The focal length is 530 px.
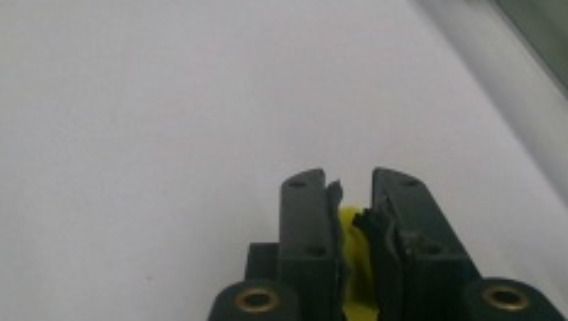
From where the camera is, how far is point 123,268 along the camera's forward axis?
0.12 metres

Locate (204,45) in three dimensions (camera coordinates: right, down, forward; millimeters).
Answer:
(-22, -33, 153)

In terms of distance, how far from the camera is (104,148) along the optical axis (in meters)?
0.13

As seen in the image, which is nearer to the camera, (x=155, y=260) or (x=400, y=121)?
(x=155, y=260)

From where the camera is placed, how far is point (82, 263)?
0.381 ft

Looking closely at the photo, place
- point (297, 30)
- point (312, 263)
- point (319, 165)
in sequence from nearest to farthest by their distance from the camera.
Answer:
1. point (312, 263)
2. point (319, 165)
3. point (297, 30)

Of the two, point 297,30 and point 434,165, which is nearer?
point 434,165

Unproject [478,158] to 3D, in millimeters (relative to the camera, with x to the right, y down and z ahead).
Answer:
(50, -1, 135)

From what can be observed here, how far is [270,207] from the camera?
12.5cm

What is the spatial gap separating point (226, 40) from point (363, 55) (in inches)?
1.56

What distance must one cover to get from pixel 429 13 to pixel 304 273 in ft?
0.39

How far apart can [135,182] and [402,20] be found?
3.62 inches

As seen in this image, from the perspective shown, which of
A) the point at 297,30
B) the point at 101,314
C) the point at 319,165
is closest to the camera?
the point at 101,314

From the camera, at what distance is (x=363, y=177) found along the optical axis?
0.419 feet

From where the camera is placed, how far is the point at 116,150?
0.13m

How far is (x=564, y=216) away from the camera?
0.13 meters

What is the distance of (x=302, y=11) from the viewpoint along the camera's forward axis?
163mm

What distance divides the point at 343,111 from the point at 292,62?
0.86 inches

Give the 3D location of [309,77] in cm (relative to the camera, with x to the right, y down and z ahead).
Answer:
(0.7, -2.3, 14.8)

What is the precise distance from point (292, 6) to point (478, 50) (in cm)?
5.7

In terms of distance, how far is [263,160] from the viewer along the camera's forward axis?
0.433ft
